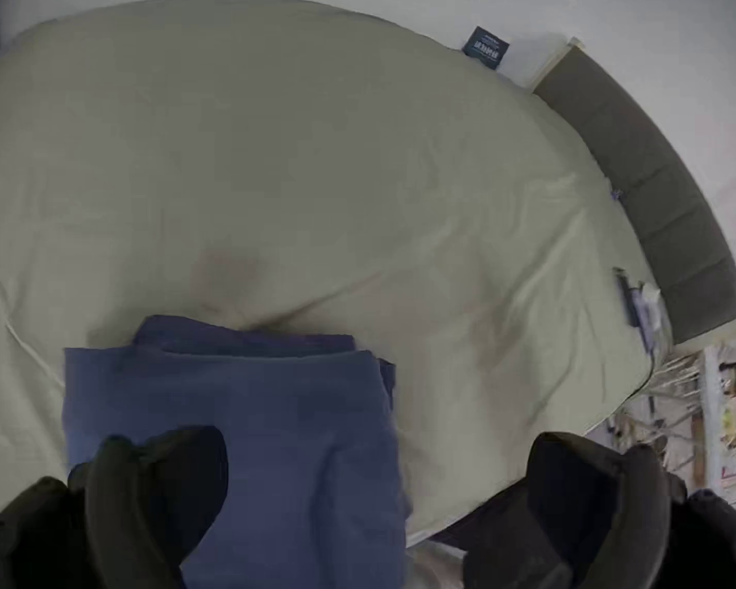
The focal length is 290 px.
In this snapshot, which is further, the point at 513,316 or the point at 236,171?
the point at 513,316

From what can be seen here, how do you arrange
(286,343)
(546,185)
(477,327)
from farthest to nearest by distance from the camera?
1. (546,185)
2. (477,327)
3. (286,343)

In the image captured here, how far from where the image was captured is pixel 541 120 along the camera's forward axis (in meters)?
0.69

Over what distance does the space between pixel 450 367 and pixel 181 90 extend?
0.41m

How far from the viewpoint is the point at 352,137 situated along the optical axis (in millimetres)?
305

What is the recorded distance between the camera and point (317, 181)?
260mm

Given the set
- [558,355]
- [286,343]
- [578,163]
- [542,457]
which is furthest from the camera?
[578,163]

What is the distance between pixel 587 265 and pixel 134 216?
0.64m

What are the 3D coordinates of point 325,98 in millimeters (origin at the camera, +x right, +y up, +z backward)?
(-56, 248, -318)

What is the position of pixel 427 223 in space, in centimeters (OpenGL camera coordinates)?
(6.2, 7.5, -29.9)

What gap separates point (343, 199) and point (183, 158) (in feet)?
0.51

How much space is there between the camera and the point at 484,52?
2.702 feet

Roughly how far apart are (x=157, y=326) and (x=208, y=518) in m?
0.13

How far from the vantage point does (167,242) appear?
0.605 feet

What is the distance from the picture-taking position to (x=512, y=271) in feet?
1.09

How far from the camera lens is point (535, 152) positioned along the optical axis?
0.53 m

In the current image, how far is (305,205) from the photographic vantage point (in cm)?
24.4

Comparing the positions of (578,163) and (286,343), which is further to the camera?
(578,163)

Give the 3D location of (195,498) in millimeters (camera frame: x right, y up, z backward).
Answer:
(-49, -57, -60)

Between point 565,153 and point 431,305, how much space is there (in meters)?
0.71

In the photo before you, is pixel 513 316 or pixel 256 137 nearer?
pixel 256 137

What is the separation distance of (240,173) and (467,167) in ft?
0.99

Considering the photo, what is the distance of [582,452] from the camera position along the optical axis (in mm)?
59
